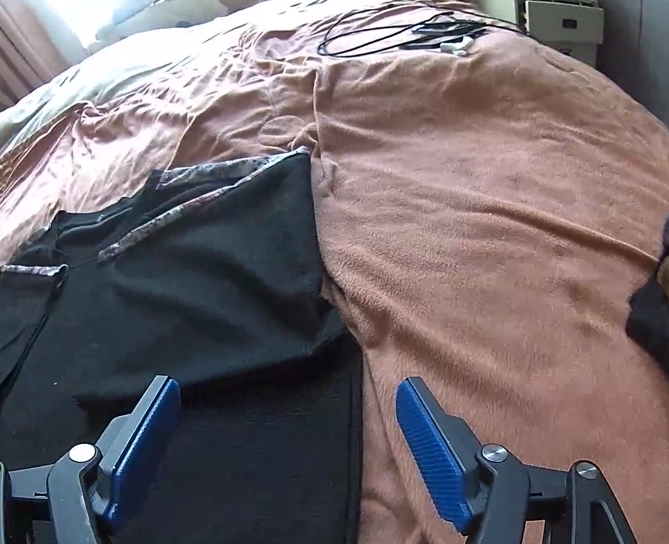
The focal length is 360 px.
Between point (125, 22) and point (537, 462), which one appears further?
point (125, 22)

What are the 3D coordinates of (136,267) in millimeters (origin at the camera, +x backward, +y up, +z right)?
(-307, 6, -185)

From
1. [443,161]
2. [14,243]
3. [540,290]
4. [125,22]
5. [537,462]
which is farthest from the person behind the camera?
[125,22]

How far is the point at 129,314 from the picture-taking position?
27.1 centimetres

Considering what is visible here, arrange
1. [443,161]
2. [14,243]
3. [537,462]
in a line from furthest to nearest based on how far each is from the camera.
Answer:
[14,243] > [443,161] > [537,462]

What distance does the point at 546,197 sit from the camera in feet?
0.829

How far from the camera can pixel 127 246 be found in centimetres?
33.3

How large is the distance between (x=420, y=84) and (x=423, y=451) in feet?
1.248

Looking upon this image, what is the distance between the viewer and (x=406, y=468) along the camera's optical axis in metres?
0.162

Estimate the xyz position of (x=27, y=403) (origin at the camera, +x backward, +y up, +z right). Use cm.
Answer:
(-23.7, -12.5, -29.0)

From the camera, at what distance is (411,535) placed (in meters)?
0.141

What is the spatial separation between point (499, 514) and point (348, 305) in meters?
0.181

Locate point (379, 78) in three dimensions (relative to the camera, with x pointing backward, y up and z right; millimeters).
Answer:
(-375, 221, 57)

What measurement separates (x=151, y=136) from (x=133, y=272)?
265mm

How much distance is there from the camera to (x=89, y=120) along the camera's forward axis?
0.631 meters

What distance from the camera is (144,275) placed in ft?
0.974

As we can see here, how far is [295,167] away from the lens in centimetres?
31.5

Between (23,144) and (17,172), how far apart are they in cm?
10.7

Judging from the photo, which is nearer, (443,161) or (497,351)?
(497,351)

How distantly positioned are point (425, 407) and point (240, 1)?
1.604 metres

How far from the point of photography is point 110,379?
230mm

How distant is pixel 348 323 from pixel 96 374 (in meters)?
0.204

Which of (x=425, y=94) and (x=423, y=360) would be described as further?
(x=425, y=94)
